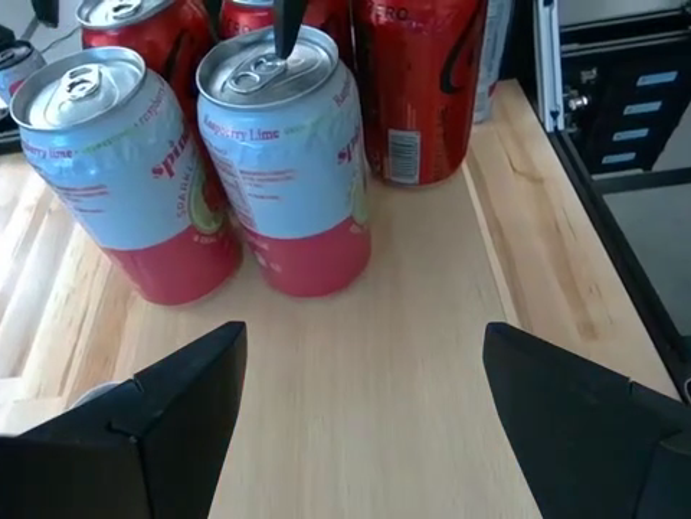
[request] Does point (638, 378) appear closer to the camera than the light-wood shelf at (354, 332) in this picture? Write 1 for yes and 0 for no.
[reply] 0
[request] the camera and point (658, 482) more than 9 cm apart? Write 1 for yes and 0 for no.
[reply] 0
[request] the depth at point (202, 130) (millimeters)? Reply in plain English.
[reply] The range from the camera to point (202, 130) is 173 mm.
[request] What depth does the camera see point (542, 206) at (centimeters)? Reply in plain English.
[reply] In camera coordinates, point (542, 206) has a depth of 46.4 cm.
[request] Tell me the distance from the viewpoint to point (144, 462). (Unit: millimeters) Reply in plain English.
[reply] The distance from the camera to point (144, 462) is 58 mm.
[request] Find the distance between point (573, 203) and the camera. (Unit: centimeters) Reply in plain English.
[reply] The range from the camera to point (573, 203) is 46.3 cm.
